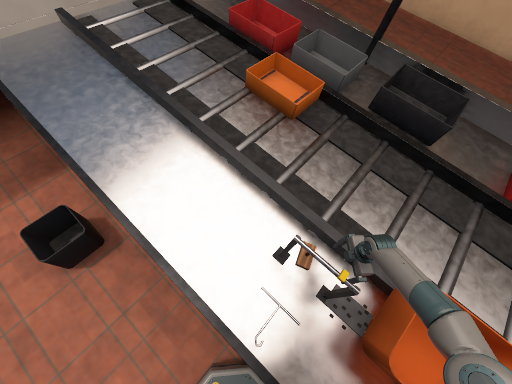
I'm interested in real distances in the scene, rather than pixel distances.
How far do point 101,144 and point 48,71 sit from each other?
2.282 ft

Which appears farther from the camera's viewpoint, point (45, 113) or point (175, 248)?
point (45, 113)

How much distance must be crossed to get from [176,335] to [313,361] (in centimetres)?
108.6

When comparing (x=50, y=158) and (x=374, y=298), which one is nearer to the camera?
(x=374, y=298)

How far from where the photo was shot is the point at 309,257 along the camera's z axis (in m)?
0.988

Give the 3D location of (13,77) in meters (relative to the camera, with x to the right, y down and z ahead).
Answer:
(-1.414, -0.668, 1.323)

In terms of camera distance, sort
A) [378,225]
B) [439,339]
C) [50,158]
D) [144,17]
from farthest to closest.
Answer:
1. [50,158]
2. [144,17]
3. [378,225]
4. [439,339]

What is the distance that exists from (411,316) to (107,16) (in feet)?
8.326

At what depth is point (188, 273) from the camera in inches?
36.68

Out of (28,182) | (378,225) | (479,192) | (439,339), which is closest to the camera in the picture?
(439,339)

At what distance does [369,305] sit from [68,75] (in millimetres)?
2045

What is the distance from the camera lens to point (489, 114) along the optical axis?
4.797 feet

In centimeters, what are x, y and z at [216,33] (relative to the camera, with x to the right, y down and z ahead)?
(-29.9, -120.1, 172.0)

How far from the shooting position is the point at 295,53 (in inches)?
60.80

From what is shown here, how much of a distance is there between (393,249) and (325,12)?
1.891 metres

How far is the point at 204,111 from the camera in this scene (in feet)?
4.395

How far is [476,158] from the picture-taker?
1.422m

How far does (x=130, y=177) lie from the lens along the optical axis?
110.5 centimetres

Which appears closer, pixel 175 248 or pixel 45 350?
pixel 175 248

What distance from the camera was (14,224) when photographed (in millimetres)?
1759

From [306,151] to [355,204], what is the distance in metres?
0.385

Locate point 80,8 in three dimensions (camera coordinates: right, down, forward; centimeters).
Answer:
(-145.9, -152.6, 188.7)

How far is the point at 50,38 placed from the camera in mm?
1518
